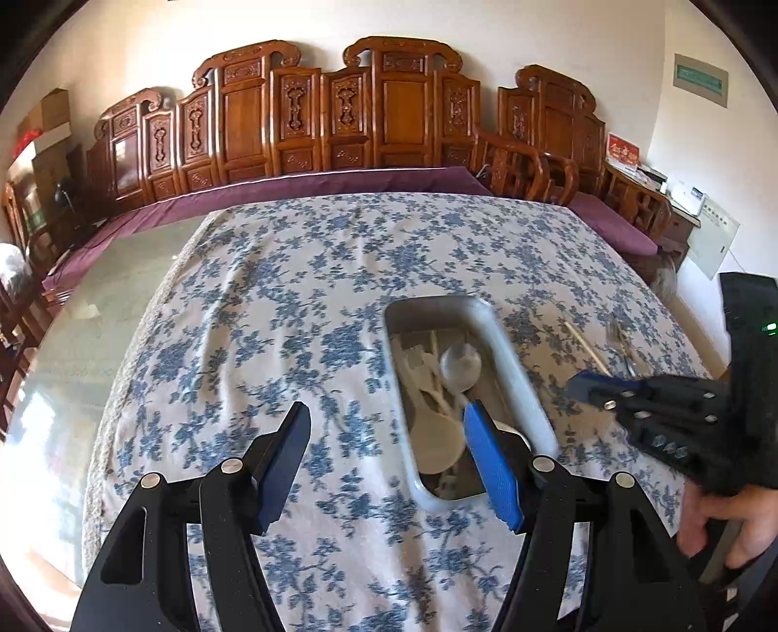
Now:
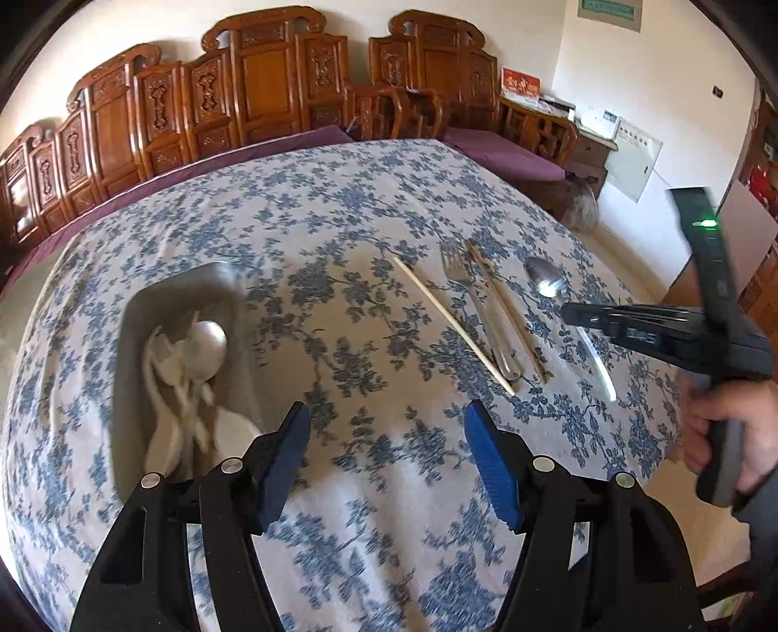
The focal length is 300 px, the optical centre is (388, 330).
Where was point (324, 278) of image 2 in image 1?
[530, 326]
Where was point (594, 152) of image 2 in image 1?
[681, 227]
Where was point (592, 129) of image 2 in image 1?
[680, 203]
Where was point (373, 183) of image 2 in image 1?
[537, 246]
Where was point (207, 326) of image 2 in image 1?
[468, 348]
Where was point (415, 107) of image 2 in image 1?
[544, 169]
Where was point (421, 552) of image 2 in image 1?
hidden
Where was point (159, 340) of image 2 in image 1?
[416, 350]
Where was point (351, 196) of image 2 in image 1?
[525, 255]
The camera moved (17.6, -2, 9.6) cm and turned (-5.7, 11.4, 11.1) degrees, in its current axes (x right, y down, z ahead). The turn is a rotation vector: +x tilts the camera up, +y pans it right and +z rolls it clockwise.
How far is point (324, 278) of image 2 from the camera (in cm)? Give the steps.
Match in image 1: (530, 326)
Lens distortion: too large to triangulate
Depth by eye ≈ 31.0 cm
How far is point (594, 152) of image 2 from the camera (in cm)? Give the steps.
Match in image 1: (681, 227)
Lens distortion: too large to triangulate
Depth by eye ≈ 111.6 cm
